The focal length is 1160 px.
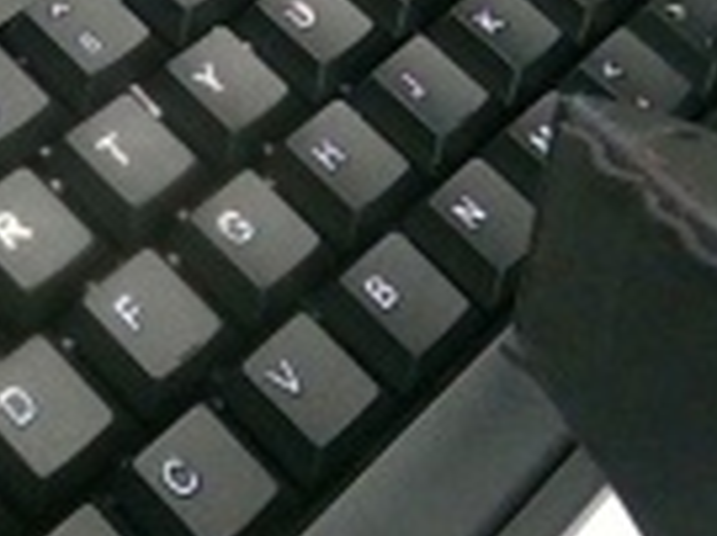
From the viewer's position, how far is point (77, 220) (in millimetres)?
144

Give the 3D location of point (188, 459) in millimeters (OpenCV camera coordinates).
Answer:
(-20, 23, 136)

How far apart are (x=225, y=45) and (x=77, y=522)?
7.2 centimetres

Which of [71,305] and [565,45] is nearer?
[71,305]

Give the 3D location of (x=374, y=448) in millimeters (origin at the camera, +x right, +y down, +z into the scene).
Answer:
(1, 23, 150)

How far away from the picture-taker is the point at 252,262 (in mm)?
150

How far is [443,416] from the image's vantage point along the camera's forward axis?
0.497 feet

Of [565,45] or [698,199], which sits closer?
[698,199]

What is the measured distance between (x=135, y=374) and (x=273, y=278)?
0.023 meters

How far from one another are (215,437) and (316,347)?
1.8 centimetres

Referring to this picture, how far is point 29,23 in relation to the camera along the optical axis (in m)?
0.155

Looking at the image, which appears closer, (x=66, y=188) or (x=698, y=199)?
(x=698, y=199)

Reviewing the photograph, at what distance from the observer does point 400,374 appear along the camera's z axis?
153 millimetres

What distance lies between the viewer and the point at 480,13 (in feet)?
0.598

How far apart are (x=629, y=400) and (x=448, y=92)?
79 millimetres

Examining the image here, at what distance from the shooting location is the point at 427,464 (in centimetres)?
14.8

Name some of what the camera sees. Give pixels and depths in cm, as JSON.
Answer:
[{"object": "letter keys", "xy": [151, 315], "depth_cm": 14.1}]

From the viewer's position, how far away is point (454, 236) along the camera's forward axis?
0.536ft
